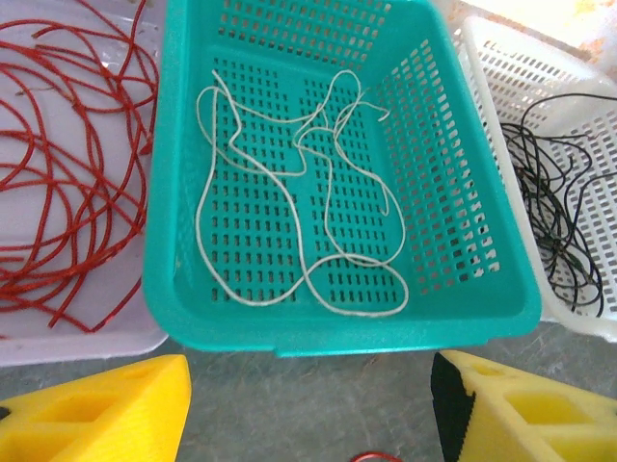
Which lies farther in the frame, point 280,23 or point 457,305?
point 280,23

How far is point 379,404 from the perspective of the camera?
0.301m

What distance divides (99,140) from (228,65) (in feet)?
0.507

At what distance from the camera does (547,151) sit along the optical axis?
53.1 cm

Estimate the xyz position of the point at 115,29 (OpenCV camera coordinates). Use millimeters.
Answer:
(-171, -184, 340)

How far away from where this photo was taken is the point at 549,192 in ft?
1.592

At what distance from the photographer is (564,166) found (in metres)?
0.512

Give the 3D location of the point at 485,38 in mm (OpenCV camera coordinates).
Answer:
(207, -222, 429)

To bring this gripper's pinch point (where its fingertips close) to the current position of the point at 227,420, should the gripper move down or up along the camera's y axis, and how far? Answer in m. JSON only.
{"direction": "down", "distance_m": 0.093}

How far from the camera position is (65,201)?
267 millimetres

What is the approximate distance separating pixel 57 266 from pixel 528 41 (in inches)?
20.95

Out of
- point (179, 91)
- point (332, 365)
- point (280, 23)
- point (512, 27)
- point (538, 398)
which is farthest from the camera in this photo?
point (512, 27)

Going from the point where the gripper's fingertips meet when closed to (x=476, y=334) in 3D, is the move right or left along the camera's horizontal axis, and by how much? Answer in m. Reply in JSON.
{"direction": "right", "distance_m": 0.105}

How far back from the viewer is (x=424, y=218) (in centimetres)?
35.1

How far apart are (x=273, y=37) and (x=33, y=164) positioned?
25.5 cm

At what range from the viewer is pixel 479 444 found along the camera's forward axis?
6.8 centimetres

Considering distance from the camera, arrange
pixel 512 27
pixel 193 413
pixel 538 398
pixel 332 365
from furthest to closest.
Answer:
pixel 512 27
pixel 332 365
pixel 193 413
pixel 538 398

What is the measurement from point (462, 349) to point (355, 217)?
160 mm

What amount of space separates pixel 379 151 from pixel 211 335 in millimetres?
299

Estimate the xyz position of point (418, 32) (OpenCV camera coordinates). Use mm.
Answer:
(119, -208, 391)

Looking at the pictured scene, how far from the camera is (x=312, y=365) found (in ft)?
0.963

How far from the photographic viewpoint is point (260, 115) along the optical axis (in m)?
0.367

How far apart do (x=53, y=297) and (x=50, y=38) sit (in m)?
0.222

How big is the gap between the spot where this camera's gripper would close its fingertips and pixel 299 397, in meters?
0.206

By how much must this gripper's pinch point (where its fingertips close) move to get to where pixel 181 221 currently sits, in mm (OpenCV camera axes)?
(-71, -40, 124)

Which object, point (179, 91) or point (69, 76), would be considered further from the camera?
point (69, 76)
